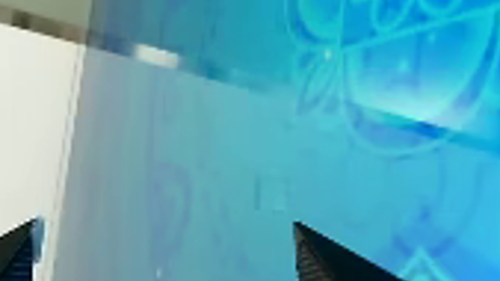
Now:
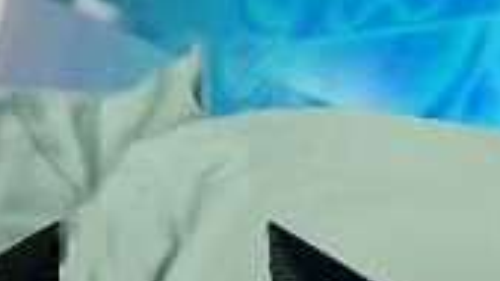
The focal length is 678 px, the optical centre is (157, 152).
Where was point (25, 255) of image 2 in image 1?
on the gripper
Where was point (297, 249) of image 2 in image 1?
on the gripper
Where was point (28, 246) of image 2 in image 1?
on the gripper
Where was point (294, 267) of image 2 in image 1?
on the gripper
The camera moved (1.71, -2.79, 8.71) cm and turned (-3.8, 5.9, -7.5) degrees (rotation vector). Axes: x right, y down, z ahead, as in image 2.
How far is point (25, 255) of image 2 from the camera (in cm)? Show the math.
Match in image 1: it moves with the camera, so can't triangulate
Estimated depth ≈ 14.2 cm
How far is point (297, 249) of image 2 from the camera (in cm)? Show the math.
Match in image 1: it moves with the camera, so can't triangulate
Estimated depth ≈ 15.1 cm
